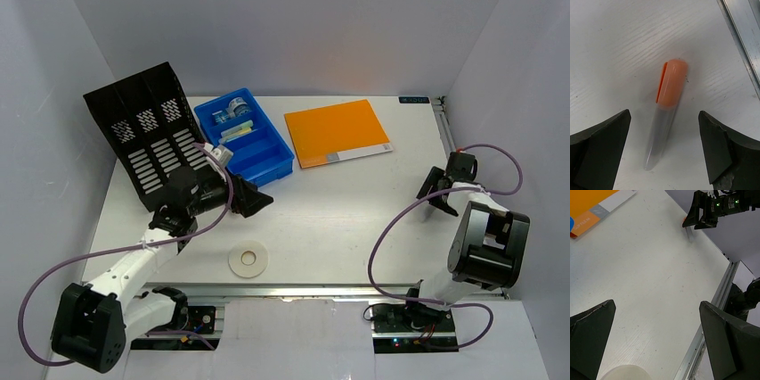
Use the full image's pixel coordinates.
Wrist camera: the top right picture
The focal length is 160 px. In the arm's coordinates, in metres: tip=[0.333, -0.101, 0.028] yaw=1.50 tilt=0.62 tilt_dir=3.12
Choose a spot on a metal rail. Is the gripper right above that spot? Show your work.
Metal rail: at (757, 59)
Where the gripper would land: (664, 113)
Error right in the image ≈ 0.091 m
Error up in the image ≈ 0.052 m
Image right, in the arm's axes = (cos(yaw), sin(yaw)) = (cos(1.50), sin(1.50)) = (0.071, 0.997)
Image up, in the arm's axes = (-sin(yaw), cos(yaw)) = (-0.997, 0.071)
Move = error right × image right + error up × image up = 0.091 × (0.071, 0.997) + 0.052 × (-0.997, 0.071) = (-0.045, 0.094) m
Goal = tip + move = (0.333, -0.101) + (-0.045, 0.094) = (0.288, -0.007) m
Distance to move = √((-0.045)² + 0.094²) = 0.104 m
Lined up (within 0.02 m)? 0.104 ≥ 0.02, so no
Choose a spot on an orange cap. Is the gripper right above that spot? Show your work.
Orange cap: at (671, 85)
Where the gripper would land: (664, 113)
Error right in the image ≈ 0.007 m
Error up in the image ≈ 0.030 m
Image right, in the arm's axes = (cos(yaw), sin(yaw)) = (cos(1.50), sin(1.50)) = (0.071, 0.997)
Image up, in the arm's axes = (-sin(yaw), cos(yaw)) = (-0.997, 0.071)
Move = error right × image right + error up × image up = 0.007 × (0.071, 0.997) + 0.030 × (-0.997, 0.071) = (-0.029, 0.009) m
Goal = tip + move = (0.333, -0.101) + (-0.029, 0.009) = (0.304, -0.092) m
Distance to move = √((-0.029)² + 0.009²) = 0.030 m
Lined up (within 0.02 m)? 0.030 ≥ 0.02, so no
